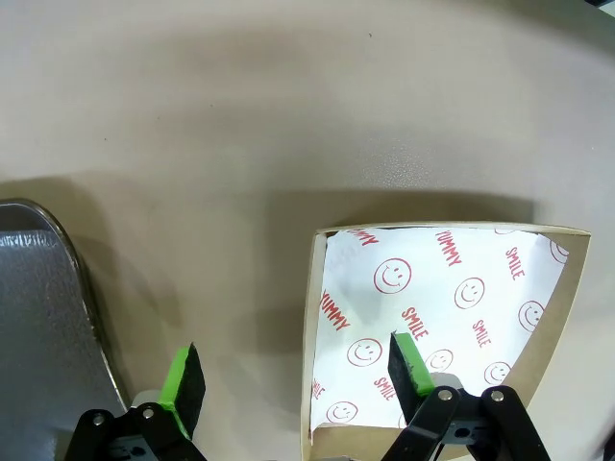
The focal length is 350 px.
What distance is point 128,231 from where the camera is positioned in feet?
0.47

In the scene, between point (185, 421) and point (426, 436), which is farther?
point (185, 421)

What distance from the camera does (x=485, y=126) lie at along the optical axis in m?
0.14

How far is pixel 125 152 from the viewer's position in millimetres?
133

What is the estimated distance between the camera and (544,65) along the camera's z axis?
135 mm

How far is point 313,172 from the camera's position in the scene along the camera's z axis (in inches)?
5.65

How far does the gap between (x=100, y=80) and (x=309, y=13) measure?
0.09 meters

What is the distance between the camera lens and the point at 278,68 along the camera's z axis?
0.424 feet

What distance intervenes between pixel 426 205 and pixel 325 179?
0.159 ft

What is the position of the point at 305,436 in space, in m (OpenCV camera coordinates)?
(0.002, 0.103, 0.161)

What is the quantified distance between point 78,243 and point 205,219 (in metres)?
0.07

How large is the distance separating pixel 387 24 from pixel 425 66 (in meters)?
0.03

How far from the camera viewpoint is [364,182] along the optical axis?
0.15 metres

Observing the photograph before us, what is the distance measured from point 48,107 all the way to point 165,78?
61 millimetres

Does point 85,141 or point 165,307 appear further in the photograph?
point 165,307

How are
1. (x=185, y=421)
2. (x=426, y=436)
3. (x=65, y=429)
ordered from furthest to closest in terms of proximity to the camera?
(x=65, y=429) → (x=185, y=421) → (x=426, y=436)

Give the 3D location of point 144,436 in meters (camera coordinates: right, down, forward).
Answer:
(-0.041, 0.053, 0.075)

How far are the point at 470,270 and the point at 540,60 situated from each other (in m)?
0.12

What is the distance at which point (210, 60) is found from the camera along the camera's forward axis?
0.13 meters

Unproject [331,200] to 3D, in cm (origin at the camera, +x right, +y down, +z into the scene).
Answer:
(1.3, -1.6, 14.8)

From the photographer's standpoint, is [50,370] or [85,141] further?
[50,370]

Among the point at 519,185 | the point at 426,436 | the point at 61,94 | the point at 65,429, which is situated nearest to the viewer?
the point at 426,436

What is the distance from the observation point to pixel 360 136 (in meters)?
0.14
